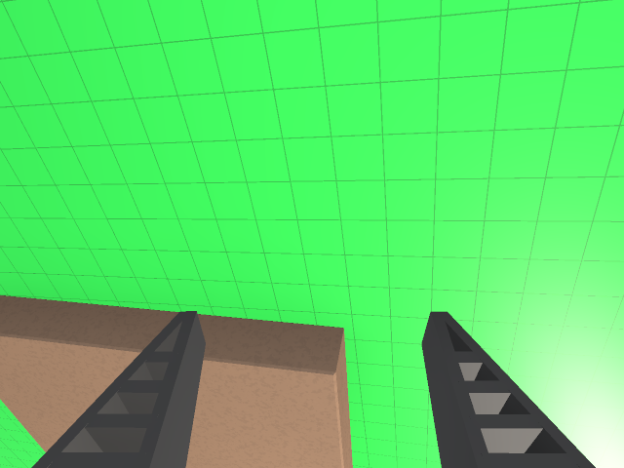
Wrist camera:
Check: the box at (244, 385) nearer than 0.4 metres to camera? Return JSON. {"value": true}
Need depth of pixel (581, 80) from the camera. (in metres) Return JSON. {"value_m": 0.100}
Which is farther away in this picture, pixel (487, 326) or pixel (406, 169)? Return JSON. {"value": "pixel (487, 326)"}
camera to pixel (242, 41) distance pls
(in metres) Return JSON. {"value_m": 0.110}
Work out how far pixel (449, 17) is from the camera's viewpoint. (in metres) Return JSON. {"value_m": 0.098}
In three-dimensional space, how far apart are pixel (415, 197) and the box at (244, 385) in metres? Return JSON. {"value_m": 0.092}
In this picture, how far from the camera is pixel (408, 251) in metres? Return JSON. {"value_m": 0.138}
